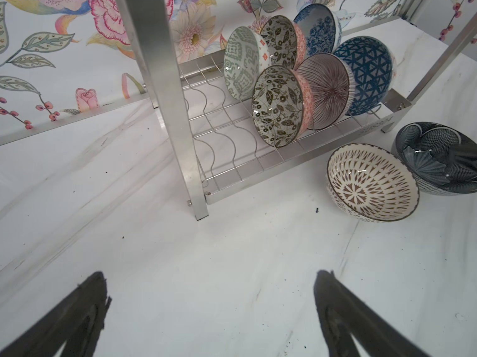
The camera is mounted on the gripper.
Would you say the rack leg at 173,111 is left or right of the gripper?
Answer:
left
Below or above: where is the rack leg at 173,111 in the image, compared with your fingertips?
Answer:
above
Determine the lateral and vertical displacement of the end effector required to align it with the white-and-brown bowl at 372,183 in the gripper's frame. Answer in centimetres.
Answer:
right 25.6 centimetres / down 8.6 centimetres
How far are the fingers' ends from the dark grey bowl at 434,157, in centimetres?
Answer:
approx. 44.2 centimetres
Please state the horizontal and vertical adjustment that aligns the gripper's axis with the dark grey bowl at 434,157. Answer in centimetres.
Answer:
right 36.5 centimetres / down 5.7 centimetres
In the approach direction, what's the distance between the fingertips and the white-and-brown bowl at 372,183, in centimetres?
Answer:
approx. 21.8 centimetres
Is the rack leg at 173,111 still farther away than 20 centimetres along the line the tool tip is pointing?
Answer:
no
